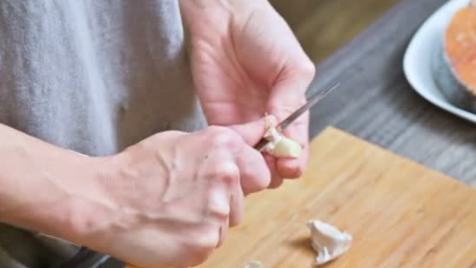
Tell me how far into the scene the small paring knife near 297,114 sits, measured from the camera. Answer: 0.739 metres
